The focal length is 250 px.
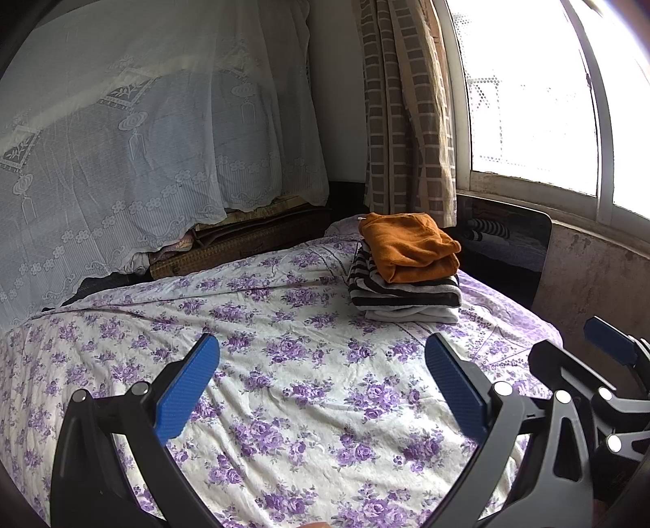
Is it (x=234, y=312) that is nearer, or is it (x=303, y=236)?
(x=234, y=312)

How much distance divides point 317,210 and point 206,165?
1.512ft

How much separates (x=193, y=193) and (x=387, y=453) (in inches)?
30.40

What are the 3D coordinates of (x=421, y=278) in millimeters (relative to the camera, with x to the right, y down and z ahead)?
(165, 19, 387)

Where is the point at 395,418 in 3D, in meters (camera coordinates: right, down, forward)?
(0.088, 0.180, 0.247)

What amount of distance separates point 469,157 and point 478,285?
490 millimetres

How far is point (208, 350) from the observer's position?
102 mm

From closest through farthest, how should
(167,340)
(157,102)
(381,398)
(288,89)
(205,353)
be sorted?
1. (205,353)
2. (381,398)
3. (167,340)
4. (157,102)
5. (288,89)

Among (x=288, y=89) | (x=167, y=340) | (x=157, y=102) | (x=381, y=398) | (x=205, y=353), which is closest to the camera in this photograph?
(x=205, y=353)

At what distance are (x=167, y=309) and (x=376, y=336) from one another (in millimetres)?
444

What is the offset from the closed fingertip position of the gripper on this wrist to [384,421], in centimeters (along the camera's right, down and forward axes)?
(7.5, 14.7, 11.6)

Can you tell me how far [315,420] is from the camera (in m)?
0.265

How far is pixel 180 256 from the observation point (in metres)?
0.717

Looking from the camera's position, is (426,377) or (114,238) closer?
(426,377)

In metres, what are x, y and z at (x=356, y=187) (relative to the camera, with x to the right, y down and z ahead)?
(0.140, -0.313, 0.938)

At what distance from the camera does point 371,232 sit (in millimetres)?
480

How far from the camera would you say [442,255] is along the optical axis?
37.2 centimetres

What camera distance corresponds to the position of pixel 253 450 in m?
0.225

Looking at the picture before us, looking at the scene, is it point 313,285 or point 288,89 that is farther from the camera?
point 288,89

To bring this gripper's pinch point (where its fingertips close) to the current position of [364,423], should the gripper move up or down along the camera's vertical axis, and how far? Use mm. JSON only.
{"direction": "down", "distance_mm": 148}

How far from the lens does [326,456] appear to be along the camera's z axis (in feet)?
0.720

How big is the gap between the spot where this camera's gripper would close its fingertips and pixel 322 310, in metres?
0.352

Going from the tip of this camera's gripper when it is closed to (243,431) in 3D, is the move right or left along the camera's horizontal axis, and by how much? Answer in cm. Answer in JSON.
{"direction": "left", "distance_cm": 9.5}

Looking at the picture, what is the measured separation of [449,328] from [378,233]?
8.56 inches

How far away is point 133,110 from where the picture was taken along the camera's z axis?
1.578ft

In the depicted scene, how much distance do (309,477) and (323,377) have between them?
149 mm

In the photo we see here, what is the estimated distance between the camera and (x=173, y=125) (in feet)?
1.859
